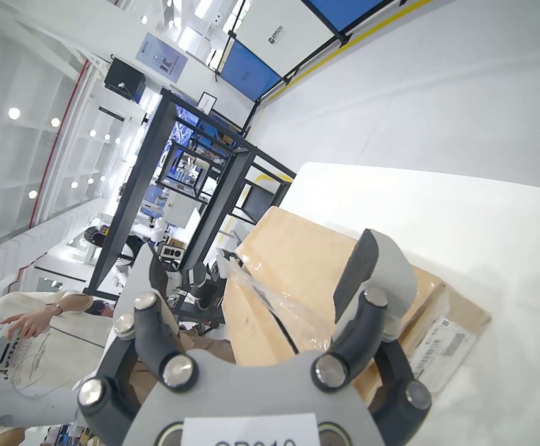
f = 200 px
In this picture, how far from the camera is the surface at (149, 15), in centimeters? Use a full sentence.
The surface at (149, 15) lies at roughly 326.2 cm from the camera.
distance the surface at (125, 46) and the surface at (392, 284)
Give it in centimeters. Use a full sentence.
The surface at (125, 46) and the surface at (392, 284) sit about 449.0 cm from each other.
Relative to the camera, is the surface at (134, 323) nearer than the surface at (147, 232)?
yes
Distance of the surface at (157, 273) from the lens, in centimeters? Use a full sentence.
The camera's distance to the surface at (157, 273) comes out to 10.0 cm.
